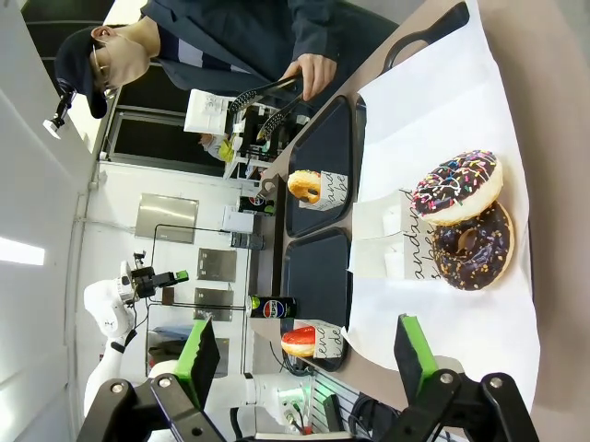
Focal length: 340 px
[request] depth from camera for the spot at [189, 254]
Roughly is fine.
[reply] 3.58 m.
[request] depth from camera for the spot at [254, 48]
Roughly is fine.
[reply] 0.62 m.
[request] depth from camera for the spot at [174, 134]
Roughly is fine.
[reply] 3.62 m.
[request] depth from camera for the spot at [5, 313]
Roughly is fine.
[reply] 1.79 m.
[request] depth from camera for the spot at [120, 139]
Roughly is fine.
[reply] 3.45 m.
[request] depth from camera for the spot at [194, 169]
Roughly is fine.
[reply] 3.67 m.
